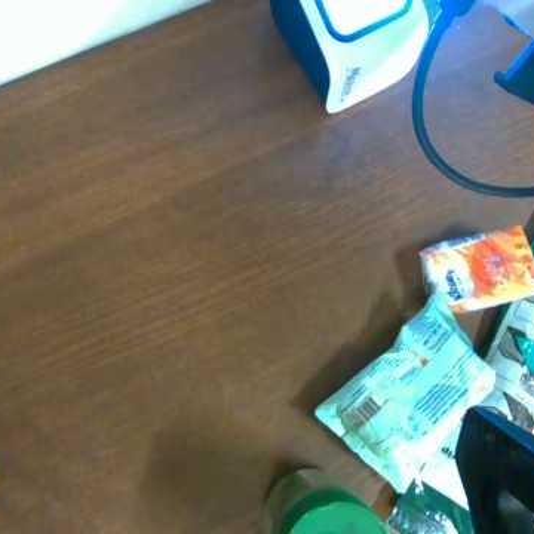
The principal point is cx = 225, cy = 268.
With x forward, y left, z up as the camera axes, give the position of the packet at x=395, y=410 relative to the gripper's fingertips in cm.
(24.5, -12.2, -6.6)
